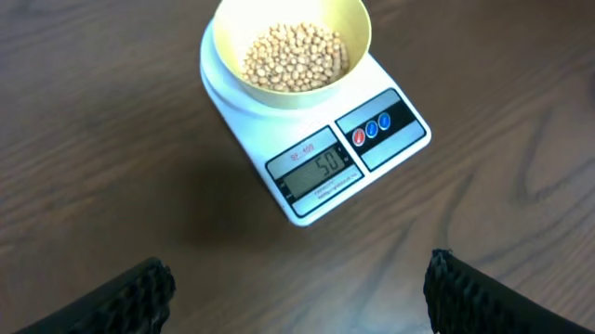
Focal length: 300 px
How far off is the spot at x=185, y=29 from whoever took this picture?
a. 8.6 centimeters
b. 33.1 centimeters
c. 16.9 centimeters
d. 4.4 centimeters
b
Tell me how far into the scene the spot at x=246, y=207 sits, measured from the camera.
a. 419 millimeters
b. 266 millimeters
b
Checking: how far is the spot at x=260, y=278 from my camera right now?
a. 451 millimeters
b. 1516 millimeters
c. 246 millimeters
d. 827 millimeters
c
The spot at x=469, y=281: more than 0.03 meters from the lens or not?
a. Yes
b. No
a
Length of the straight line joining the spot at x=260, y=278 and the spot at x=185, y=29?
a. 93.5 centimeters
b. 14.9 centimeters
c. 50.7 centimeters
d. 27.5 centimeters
d
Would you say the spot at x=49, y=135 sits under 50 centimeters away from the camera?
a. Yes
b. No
a
